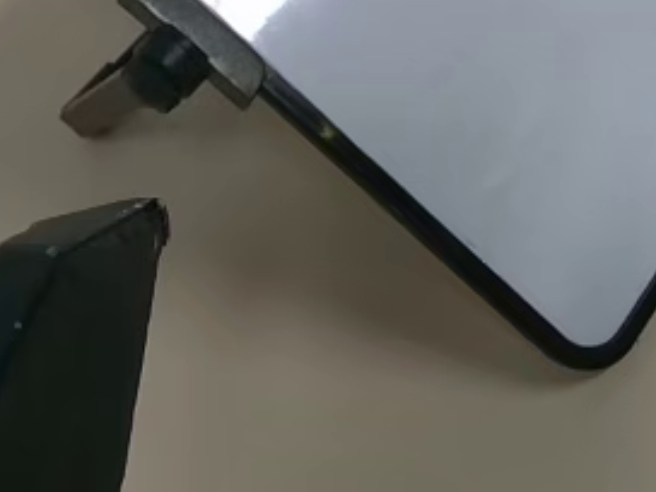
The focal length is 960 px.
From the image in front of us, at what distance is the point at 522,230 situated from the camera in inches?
7.54

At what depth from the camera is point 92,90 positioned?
259 millimetres

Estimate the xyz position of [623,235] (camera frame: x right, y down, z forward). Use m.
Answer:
(0.062, -0.002, 0.198)

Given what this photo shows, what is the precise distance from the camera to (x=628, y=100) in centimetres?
20.1

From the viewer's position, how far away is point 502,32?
195mm

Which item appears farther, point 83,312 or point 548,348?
point 548,348

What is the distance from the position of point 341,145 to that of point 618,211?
0.06 meters

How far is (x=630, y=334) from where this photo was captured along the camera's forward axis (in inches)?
7.72

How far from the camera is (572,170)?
0.20 metres

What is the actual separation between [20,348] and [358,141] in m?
0.12

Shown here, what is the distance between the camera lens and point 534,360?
8.02 inches

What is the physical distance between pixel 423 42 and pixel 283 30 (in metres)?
0.03

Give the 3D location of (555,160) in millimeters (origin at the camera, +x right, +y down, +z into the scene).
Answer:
(48, -18, 195)

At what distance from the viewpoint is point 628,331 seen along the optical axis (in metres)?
0.20

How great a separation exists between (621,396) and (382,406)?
50 millimetres

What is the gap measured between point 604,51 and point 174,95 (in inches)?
3.66

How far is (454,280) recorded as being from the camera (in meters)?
0.22

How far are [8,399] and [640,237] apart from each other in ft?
0.52

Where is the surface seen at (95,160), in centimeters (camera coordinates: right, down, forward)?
(-6.5, -2.4, 27.2)
